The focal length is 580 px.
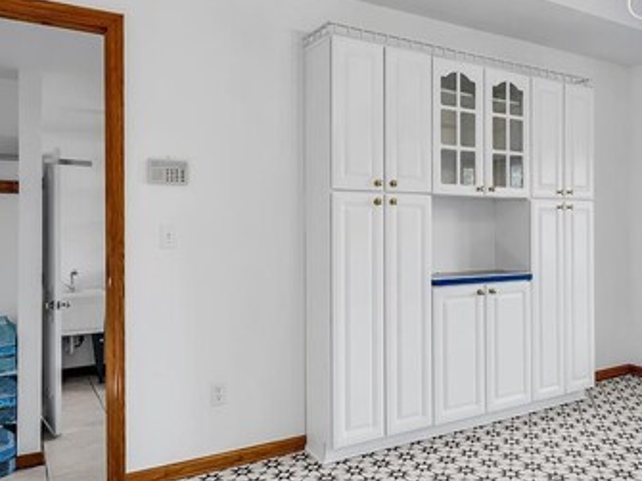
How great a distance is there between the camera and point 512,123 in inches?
138

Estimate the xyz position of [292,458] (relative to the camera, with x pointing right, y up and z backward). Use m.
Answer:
(-0.13, -1.13, -3.13)

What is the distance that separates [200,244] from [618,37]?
302 centimetres

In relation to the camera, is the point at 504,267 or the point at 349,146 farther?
the point at 504,267

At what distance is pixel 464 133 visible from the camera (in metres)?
3.34

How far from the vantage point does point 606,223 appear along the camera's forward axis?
14.4 feet

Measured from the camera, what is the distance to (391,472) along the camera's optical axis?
9.47ft

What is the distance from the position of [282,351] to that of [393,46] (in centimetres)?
174

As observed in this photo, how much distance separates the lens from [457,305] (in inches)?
130

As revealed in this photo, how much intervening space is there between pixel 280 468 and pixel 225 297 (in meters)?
0.89

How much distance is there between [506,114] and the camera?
3.47 metres

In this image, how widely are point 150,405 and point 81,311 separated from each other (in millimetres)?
2394

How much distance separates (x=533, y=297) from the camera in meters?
3.57

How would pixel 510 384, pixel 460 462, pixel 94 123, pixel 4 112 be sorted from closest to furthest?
pixel 460 462
pixel 510 384
pixel 4 112
pixel 94 123

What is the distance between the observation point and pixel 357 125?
3.00 m

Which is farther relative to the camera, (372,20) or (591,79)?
(591,79)

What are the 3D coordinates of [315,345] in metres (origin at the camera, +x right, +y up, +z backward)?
(-0.01, -0.55, -3.15)

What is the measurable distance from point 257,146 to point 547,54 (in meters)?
2.34

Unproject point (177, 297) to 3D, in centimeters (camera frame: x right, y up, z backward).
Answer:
(-67, -27, -293)

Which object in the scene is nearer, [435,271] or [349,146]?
[349,146]

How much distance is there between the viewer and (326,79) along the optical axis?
117 inches

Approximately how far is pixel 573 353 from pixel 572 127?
4.97 feet

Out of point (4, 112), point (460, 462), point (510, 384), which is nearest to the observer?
point (460, 462)
